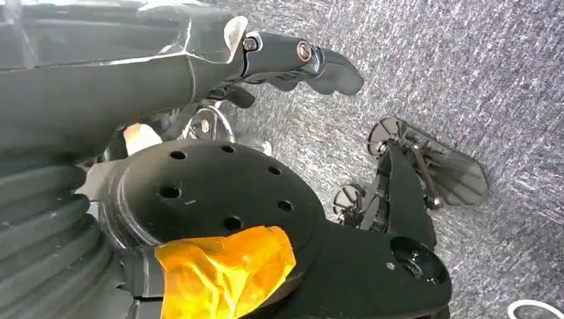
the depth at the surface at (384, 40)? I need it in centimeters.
Approximately 36.5 centimeters
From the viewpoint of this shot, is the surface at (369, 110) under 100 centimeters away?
Yes
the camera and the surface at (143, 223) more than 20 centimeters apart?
No
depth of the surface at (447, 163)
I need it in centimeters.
Approximately 33.3 centimeters
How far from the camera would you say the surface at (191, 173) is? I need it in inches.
Approximately 4.1 inches
